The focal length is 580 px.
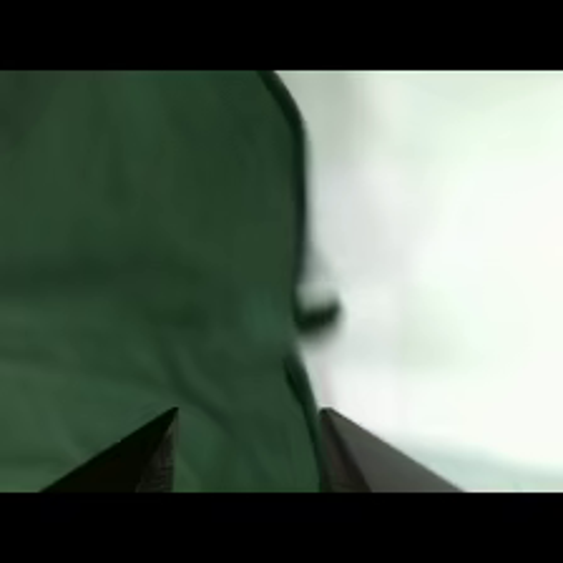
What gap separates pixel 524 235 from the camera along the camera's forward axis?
0.18 metres

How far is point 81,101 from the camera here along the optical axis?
0.721 feet

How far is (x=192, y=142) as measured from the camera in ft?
0.69

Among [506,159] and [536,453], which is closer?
[506,159]

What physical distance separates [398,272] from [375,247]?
0.042 feet

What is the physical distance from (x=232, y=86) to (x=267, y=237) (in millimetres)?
57

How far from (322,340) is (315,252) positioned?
4.3 cm

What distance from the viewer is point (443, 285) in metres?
0.20

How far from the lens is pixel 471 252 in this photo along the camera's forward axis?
19.3 centimetres

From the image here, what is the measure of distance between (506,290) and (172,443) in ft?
0.40

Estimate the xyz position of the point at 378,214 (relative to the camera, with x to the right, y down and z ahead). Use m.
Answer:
(0.046, -0.034, 0.198)

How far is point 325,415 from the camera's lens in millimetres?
190

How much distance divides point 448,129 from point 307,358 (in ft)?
0.38

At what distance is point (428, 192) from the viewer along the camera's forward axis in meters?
0.19

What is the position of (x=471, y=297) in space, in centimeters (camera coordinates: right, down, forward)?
(8.0, -0.5, 20.3)

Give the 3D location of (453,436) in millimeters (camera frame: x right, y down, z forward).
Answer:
(89, 53, 246)

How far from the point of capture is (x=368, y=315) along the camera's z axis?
0.23 m

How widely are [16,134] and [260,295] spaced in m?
0.12

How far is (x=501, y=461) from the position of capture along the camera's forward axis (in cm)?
24.3
